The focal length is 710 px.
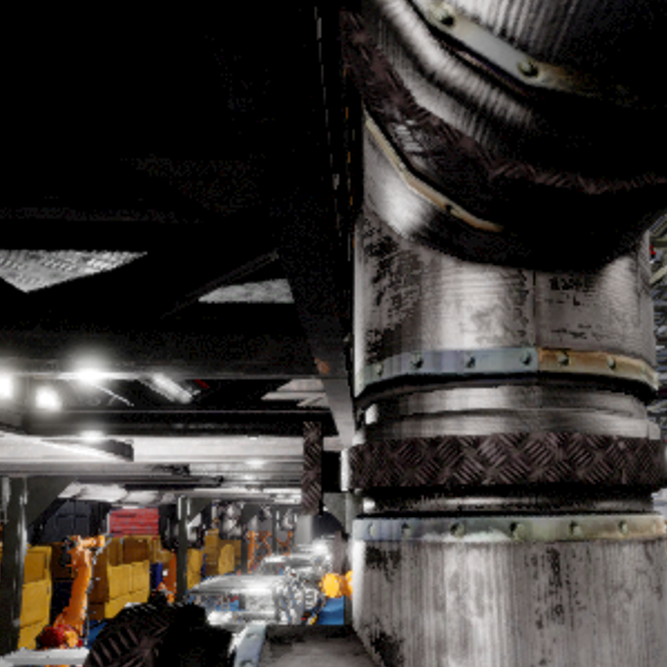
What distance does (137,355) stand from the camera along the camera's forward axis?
8.72 feet

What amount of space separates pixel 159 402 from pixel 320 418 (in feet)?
3.31

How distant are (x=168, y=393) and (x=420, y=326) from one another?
3.81 meters

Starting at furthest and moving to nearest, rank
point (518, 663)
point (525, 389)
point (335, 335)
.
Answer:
point (335, 335) → point (525, 389) → point (518, 663)

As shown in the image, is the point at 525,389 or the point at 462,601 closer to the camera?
the point at 462,601

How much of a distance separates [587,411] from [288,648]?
54 centimetres

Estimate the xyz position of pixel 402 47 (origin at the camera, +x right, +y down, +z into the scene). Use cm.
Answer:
(7, -27, 70)

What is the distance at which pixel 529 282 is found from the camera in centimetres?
97

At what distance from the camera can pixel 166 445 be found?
6.57 meters

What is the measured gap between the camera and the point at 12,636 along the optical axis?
8.26m

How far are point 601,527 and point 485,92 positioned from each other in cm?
57

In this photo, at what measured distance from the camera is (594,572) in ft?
2.87

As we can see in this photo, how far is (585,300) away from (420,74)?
0.43m

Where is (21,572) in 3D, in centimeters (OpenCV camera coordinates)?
(-354, 280, 854)

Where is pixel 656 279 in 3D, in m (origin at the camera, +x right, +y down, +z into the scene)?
(7.17, -1.15, 15.13)

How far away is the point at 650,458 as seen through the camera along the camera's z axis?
37.0 inches

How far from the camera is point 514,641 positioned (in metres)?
0.85

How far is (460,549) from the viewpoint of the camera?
901 millimetres

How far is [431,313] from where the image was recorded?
101 centimetres

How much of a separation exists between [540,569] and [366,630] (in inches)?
11.1

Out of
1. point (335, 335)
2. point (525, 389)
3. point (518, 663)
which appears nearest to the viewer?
point (518, 663)

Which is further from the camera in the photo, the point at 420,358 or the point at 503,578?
the point at 420,358
